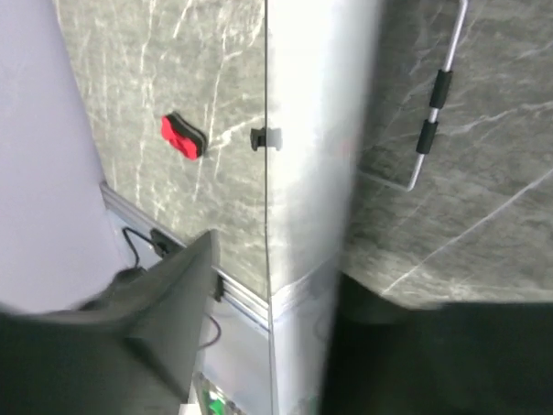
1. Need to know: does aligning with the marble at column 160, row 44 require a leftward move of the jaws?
Yes
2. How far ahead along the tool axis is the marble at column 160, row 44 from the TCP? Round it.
Roughly 0.34 m
